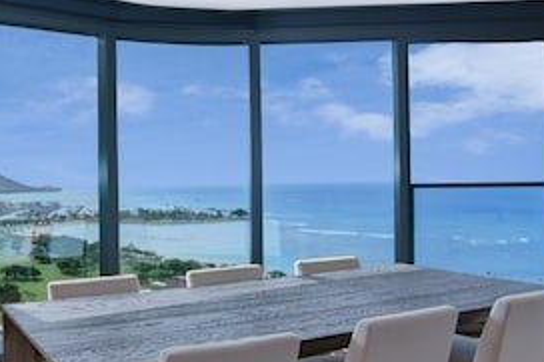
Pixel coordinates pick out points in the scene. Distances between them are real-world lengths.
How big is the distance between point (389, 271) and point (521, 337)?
40.0 inches

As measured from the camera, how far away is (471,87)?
4.99 m

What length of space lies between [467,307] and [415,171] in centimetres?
237

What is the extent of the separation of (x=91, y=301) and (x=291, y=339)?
1.11m

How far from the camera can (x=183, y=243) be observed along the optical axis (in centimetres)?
441

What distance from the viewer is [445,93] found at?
493 cm

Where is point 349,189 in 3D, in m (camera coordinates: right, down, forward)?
(0.58, 0.07, 4.88)

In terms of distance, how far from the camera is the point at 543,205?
16.2 ft

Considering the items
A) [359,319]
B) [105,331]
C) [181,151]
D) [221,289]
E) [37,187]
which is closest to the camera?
[105,331]

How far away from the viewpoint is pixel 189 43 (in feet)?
14.0

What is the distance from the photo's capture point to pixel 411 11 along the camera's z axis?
15.3 feet

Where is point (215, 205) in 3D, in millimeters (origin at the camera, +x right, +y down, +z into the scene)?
(-492, 197, 4472)

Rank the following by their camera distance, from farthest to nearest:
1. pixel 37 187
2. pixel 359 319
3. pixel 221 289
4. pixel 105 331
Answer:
pixel 37 187
pixel 221 289
pixel 359 319
pixel 105 331

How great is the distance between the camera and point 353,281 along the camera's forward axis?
3019mm

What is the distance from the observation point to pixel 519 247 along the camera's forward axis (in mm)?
4971

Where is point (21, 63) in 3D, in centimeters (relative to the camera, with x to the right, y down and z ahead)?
(-179, -85, 359)

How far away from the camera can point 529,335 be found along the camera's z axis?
2427 mm

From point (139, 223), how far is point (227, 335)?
243 centimetres

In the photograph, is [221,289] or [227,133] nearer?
[221,289]

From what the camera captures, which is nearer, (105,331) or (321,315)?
(105,331)

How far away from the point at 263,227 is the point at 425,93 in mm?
1684

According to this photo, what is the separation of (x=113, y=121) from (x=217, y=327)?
234cm
